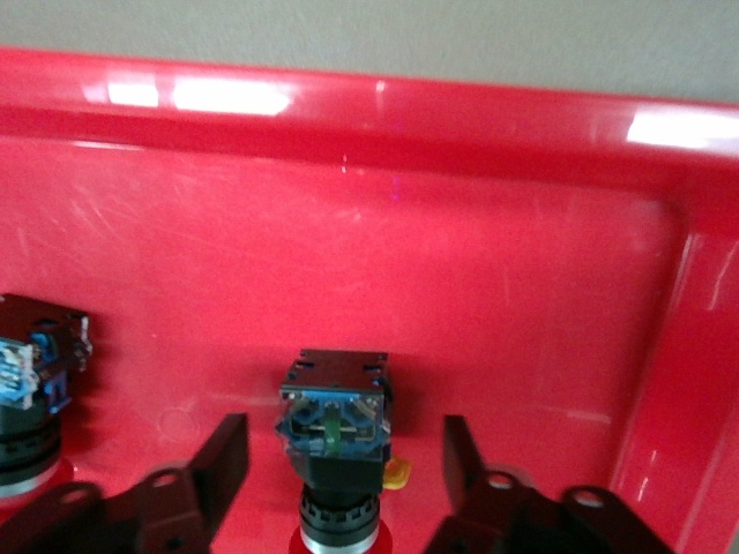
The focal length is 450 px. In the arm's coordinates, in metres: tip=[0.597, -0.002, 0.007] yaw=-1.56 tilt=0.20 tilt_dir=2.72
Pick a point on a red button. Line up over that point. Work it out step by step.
Red button: pixel (335, 433)
Spot straight below the gripper: (345, 451)
Gap right in the picture ~ 0.000 m
Gap up in the picture ~ 0.020 m
Picture right, in the arm's axes = (cos(yaw), sin(yaw)) = (cos(-1.56), sin(-1.56)) = (0.011, -1.000)
Picture up, in the arm's axes = (-sin(yaw), cos(yaw)) = (1.000, 0.011)
Move = gap right * picture right + gap up * picture up = 0.000 * (0.011, -1.000) + 0.020 * (1.000, 0.011) = (0.020, 0.000) m
Goal = tip + move = (0.597, -0.002) + (0.020, 0.000) = (0.617, -0.002) m
Distance to move = sqrt(0.020**2 + 0.000**2) = 0.02000 m
Already lined up (within 0.02 m)? 0.02000 >= 0.02, so no
